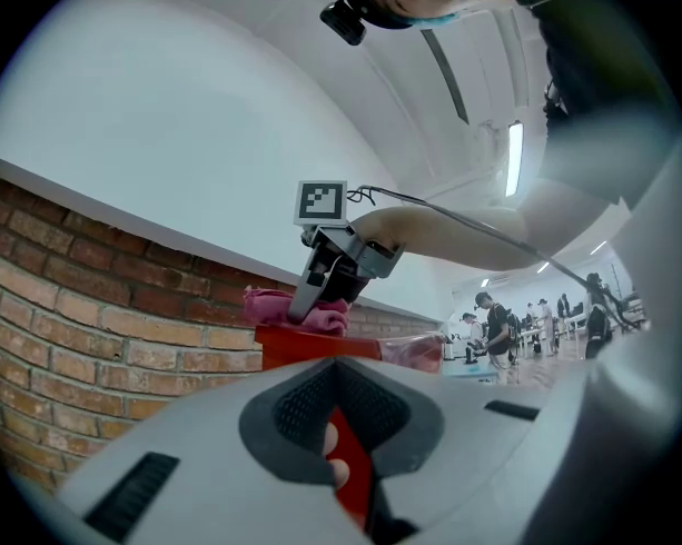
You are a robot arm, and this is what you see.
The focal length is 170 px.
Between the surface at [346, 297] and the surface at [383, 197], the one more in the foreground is the surface at [346, 297].
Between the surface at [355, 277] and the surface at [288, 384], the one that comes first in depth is the surface at [288, 384].
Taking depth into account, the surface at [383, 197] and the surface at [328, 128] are 67.4 cm apart.
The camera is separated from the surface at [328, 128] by 82.1 cm.
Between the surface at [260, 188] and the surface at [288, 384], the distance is 43.5 cm.
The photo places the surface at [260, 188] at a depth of 36.7 cm.
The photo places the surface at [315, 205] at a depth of 19.1 cm.
